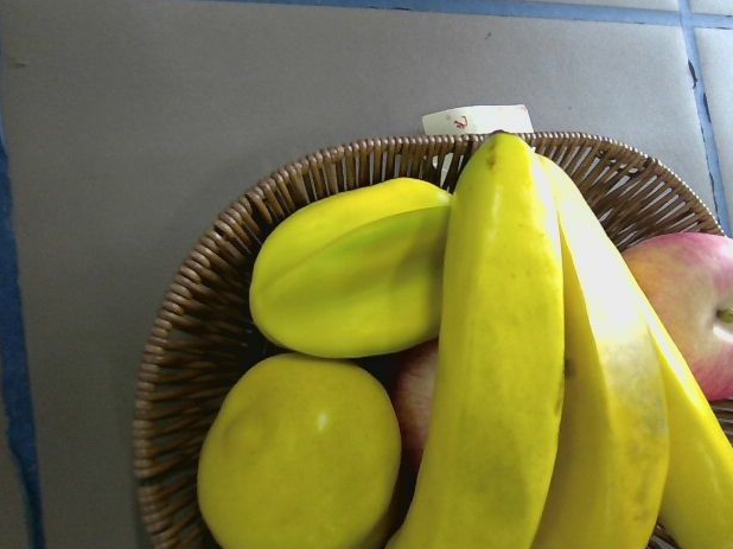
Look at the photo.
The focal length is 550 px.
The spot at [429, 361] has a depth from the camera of 209 millimeters.
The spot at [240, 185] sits 255 millimeters from the camera.
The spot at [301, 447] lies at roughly 178 millimeters from the camera.
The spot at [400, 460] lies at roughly 201 millimeters from the camera.
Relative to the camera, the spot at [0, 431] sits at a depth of 215 millimeters.
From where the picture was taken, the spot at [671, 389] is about 202 millimeters away.
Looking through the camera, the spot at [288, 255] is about 199 millimeters away.
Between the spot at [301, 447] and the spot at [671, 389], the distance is 137 millimeters.
